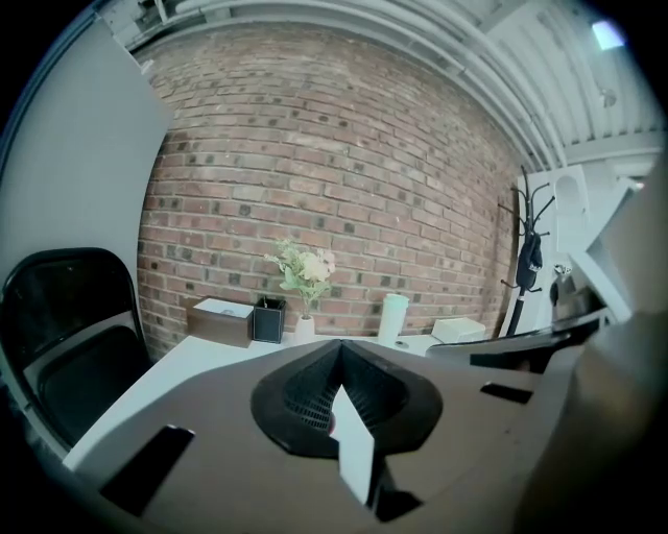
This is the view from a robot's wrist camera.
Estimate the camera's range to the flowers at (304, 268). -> Approx. 376 mm.
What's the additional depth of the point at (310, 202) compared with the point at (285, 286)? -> Approx. 107 mm.
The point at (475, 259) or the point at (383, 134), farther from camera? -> The point at (475, 259).
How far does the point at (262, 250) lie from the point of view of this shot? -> Approx. 494 mm.
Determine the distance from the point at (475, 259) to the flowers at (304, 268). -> Approx. 928 mm.
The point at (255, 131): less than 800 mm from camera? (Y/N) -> Y.
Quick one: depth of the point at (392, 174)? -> Approx. 559 mm.
